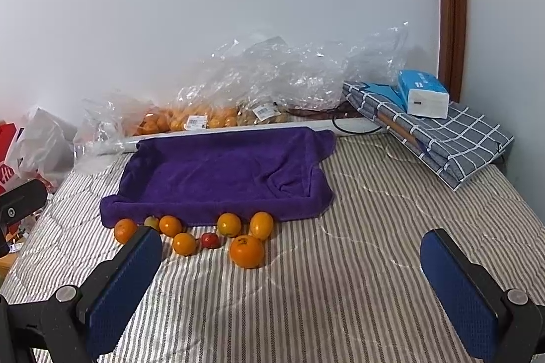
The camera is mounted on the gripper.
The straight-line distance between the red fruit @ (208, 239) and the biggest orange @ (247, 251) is 6.8 cm.
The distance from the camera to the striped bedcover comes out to 27.6 cm.
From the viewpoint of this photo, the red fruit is 39.0 cm away.
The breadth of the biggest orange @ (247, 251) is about 4.4 cm.
